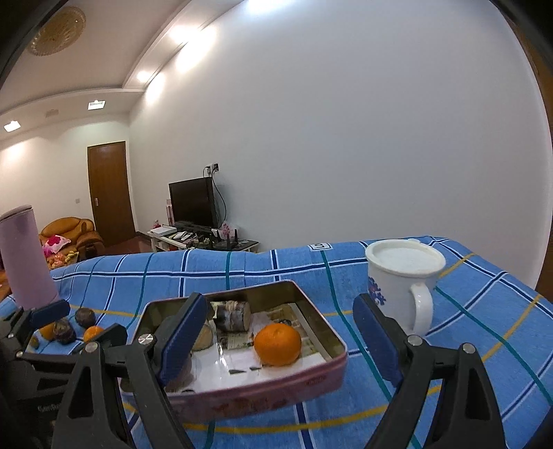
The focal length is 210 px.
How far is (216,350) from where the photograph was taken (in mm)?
214

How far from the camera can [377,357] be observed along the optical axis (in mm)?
78

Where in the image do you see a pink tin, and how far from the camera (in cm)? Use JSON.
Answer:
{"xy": [332, 373], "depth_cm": 14.7}

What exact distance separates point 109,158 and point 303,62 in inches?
163.79

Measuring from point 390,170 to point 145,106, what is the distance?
3.786 meters

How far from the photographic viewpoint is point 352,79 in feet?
2.998

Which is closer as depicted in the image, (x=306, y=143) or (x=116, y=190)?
(x=306, y=143)

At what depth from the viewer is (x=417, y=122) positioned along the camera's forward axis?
791 mm

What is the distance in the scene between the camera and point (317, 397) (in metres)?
0.152

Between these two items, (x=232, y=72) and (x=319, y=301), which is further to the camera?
(x=232, y=72)

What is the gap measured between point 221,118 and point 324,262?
1.754 m

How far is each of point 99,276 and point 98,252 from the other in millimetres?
3162

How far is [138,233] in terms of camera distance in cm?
378.4

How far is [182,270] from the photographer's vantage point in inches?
12.86

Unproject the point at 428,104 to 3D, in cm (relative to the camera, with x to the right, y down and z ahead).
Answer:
(76.1, -68.0, 71.4)

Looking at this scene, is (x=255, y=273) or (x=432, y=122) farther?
(x=432, y=122)

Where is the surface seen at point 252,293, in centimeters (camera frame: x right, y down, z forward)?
(-3.5, 7.3, 27.3)

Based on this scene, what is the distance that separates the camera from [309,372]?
13.9 cm
